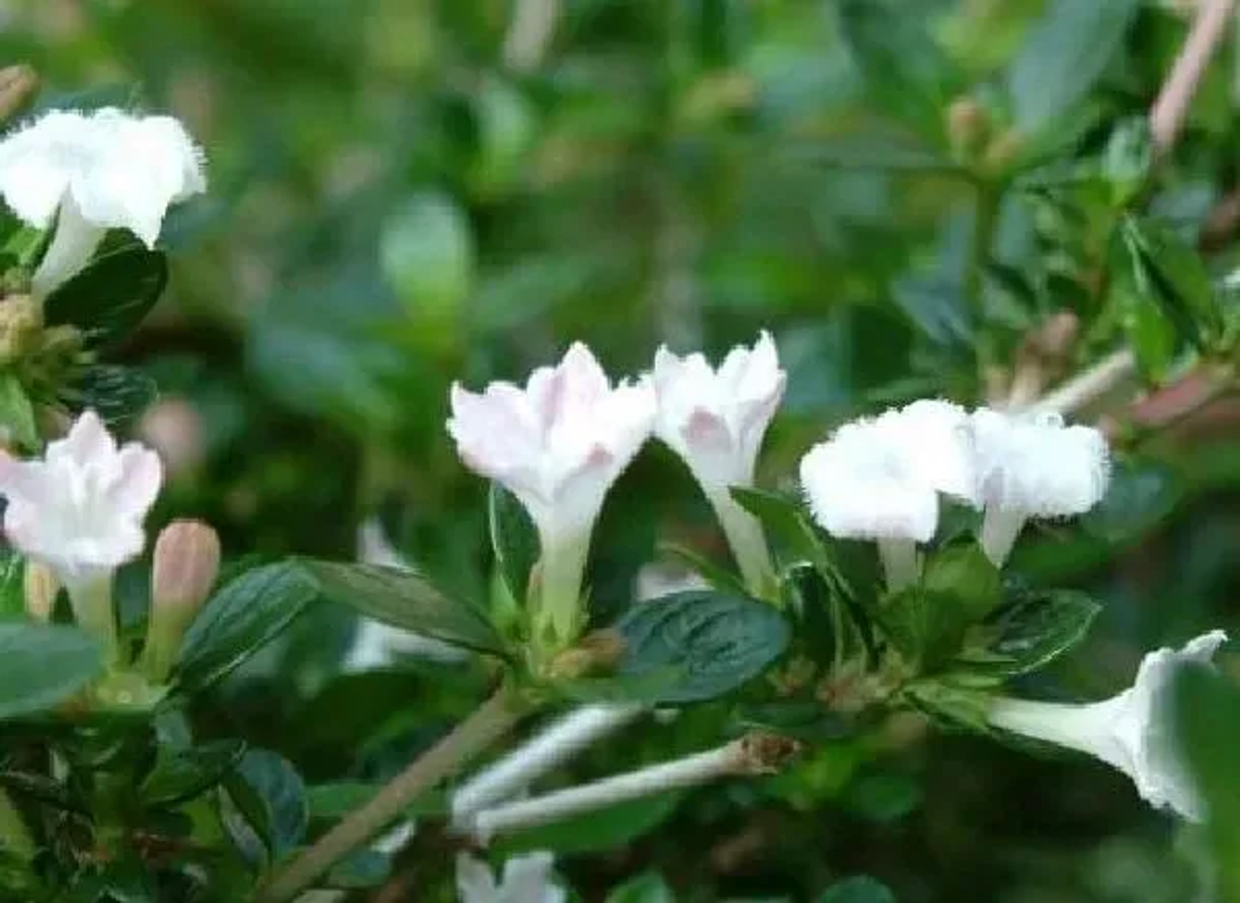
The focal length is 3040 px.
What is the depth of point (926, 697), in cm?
15.1
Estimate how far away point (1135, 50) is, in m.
0.21
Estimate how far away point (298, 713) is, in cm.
18.5
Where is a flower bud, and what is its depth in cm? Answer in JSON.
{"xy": [178, 589], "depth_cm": 14.4}
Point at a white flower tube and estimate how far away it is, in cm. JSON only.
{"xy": [556, 463], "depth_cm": 14.4}
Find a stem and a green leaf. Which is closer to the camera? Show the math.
Stem: pixel (635, 784), depth: about 16.2 cm
Green leaf: pixel (406, 602), depth: about 14.2 cm
Comparison: 14.2 < 16.2
Closer: green leaf
